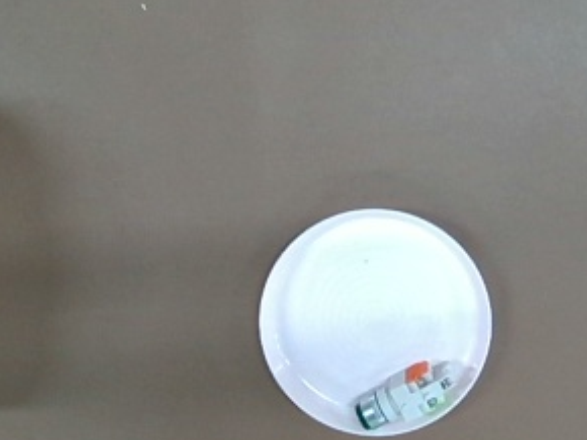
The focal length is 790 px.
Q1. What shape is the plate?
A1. The plate is round.

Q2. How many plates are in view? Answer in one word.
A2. One

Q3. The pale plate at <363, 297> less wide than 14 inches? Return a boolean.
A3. True

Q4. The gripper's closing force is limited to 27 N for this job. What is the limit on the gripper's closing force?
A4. The closing force is limited to 27 N.

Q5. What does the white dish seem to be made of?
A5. It seems to be made of smooth plastic or glazed ceramic.

